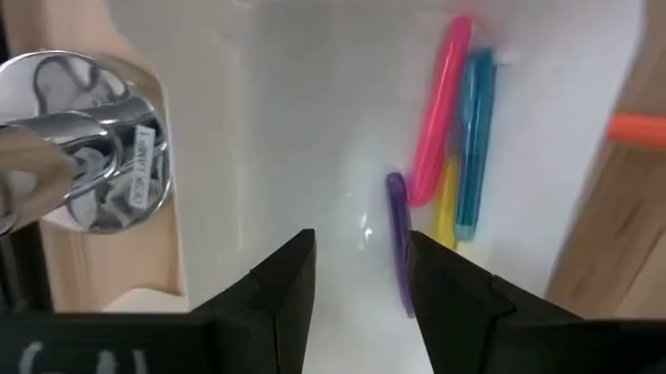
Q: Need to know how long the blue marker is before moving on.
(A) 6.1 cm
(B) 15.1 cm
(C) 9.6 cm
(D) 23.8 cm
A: C
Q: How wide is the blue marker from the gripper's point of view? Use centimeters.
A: 1.3 cm.
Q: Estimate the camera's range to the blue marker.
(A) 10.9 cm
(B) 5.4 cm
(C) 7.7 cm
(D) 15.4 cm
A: D
